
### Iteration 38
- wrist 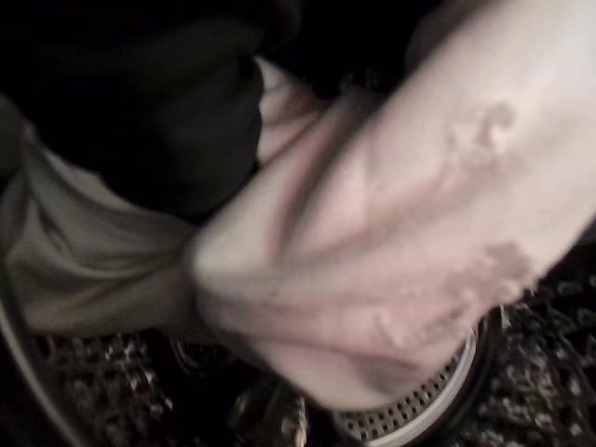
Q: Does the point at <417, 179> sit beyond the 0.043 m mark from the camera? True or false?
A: true

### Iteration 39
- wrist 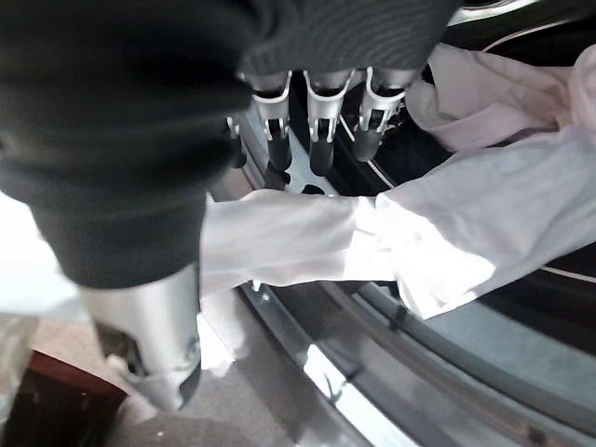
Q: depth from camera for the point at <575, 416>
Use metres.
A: approximately 0.138 m
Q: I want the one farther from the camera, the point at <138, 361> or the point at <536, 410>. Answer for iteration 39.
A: the point at <536, 410>
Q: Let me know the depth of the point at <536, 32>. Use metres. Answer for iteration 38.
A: approximately 0.063 m
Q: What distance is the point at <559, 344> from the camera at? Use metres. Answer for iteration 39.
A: approximately 0.153 m
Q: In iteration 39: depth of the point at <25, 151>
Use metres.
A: approximately 0.049 m
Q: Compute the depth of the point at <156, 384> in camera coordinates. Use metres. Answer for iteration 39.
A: approximately 0.078 m
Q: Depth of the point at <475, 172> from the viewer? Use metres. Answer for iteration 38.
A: approximately 0.069 m
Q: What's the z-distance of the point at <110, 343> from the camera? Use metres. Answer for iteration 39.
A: approximately 0.072 m
